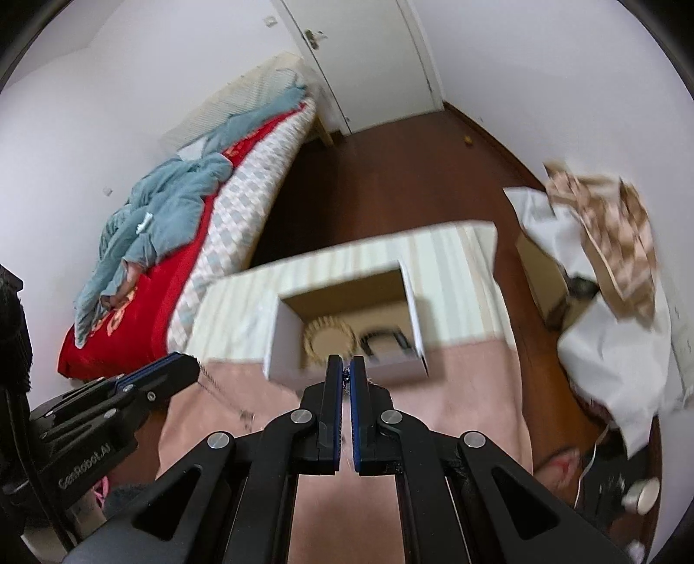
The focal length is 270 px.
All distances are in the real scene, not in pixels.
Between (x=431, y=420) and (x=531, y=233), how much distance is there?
64.0cm

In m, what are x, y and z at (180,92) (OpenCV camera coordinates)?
(-1.464, -1.813, 1.524)

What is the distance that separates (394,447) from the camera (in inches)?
2.79

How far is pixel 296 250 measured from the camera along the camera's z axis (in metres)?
1.300

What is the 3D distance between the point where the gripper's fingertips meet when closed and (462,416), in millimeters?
204

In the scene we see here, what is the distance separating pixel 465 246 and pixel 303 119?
4.756 ft

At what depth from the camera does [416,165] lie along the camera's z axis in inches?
54.86

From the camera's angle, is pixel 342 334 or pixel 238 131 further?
pixel 238 131

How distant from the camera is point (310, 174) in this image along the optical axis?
1.794 meters

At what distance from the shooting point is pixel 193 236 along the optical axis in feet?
2.266

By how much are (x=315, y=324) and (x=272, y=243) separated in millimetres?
1118

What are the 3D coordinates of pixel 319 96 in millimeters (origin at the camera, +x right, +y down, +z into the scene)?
(-201, -1599, 1717)

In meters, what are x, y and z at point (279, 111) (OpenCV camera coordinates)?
(-0.440, -1.237, 1.455)

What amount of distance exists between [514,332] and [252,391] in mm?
725

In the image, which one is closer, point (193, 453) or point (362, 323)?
point (193, 453)

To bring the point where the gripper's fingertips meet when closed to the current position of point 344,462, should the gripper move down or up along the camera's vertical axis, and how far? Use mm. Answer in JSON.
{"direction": "down", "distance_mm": 160}

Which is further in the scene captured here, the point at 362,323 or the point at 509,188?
the point at 509,188

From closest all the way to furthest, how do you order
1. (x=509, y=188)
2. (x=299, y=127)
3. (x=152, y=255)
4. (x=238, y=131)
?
(x=152, y=255) < (x=509, y=188) < (x=299, y=127) < (x=238, y=131)

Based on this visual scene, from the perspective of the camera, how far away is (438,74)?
1520 mm

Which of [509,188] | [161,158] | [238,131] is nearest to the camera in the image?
[509,188]

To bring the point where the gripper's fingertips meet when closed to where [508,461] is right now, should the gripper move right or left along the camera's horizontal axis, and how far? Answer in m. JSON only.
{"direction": "right", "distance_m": 0.045}

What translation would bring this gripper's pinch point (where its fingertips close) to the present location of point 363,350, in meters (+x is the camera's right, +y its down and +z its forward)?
(0.024, 0.036, 0.218)

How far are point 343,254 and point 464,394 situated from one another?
310mm

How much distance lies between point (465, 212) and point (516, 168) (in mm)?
454

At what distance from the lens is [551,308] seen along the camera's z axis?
55.1 centimetres

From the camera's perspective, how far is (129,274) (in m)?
0.729

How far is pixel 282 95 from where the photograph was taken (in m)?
1.532
